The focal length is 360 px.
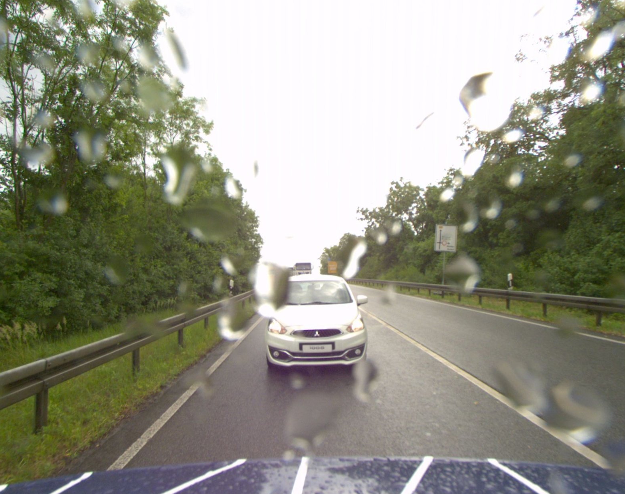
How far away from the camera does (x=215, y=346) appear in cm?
779

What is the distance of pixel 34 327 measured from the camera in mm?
8022

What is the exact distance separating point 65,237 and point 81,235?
197cm

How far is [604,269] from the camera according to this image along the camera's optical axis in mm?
11583

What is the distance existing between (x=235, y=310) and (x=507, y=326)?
888 centimetres

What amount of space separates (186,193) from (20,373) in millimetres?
17469

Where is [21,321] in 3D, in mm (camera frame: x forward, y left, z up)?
(7076, 5843, -1501)

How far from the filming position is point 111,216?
11.9m

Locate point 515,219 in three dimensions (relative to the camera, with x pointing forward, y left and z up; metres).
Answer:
(19.09, -10.43, 1.38)

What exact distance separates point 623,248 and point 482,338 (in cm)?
646

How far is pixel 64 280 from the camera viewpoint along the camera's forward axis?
8.48 meters

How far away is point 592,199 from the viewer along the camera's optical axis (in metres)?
13.7

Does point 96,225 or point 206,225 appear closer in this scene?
point 96,225

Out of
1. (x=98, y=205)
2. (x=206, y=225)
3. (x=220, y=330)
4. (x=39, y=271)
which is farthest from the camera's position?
(x=206, y=225)

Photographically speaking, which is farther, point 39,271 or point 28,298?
point 39,271

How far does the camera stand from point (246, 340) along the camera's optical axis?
8.92 metres

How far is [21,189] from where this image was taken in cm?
1046

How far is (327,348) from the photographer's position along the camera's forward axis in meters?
5.64

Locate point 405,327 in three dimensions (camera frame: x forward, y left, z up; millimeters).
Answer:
(10343, -2664, -2333)

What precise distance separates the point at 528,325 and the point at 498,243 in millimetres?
14546

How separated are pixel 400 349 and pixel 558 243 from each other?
541 inches

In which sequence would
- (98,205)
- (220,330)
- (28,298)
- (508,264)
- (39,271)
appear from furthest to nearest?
(508,264), (98,205), (220,330), (39,271), (28,298)

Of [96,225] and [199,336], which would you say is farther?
[96,225]
